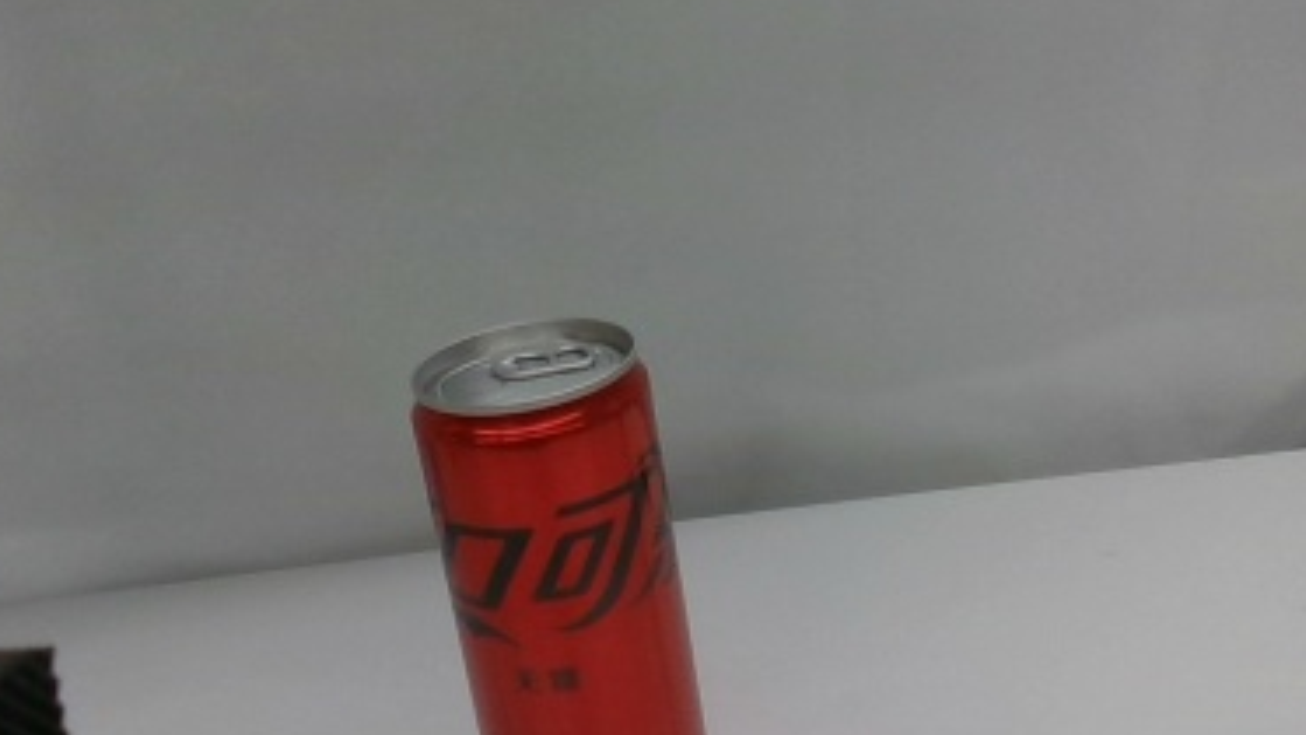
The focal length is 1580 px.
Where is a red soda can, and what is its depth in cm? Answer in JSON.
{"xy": [530, 418], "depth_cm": 34.5}
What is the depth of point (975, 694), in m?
0.470
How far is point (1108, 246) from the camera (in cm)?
60.6
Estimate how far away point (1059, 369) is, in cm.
62.1
